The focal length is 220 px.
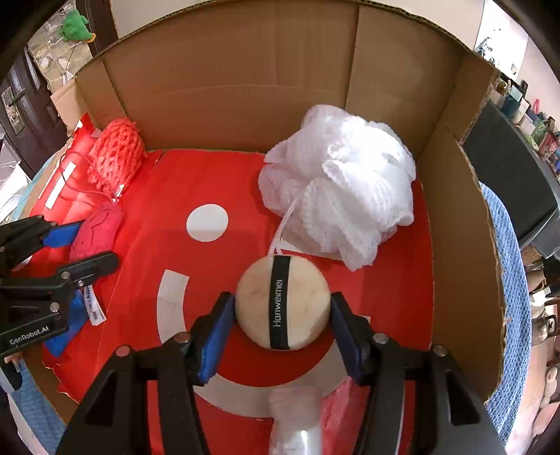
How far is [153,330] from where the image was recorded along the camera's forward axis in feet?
0.37

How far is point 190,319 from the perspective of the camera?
0.12 meters

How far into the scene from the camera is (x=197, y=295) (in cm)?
12.4

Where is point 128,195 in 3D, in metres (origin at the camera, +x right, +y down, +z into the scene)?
(-0.144, -0.045, 0.162)

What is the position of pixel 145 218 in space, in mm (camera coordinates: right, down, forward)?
(-109, -20, 150)

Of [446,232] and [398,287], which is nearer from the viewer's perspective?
[446,232]

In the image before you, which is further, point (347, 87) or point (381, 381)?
point (347, 87)

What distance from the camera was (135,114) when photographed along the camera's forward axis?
14.7 cm

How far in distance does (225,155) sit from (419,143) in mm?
161

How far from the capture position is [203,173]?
0.554 ft

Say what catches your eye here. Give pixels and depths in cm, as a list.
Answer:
- cardboard box (452, 196): 9.0 cm

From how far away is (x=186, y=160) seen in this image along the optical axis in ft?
0.58

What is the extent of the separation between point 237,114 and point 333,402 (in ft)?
0.68

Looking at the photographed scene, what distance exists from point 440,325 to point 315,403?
74 mm

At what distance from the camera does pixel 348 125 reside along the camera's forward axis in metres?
0.09

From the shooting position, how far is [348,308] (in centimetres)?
9.8

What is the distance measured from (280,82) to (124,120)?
6.06 inches

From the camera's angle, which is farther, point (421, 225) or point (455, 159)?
point (421, 225)
